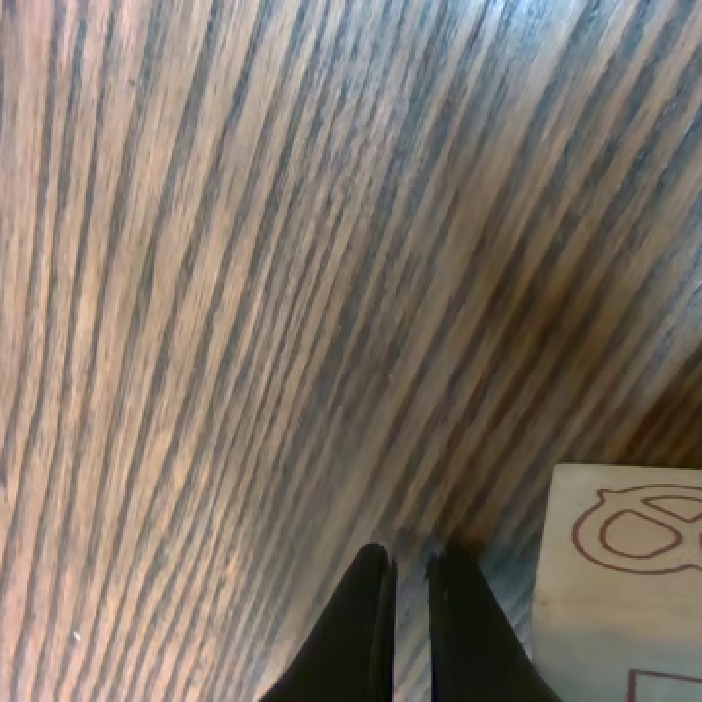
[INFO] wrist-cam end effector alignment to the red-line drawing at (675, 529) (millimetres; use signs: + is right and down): [+30, -24]
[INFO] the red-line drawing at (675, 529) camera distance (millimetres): 69
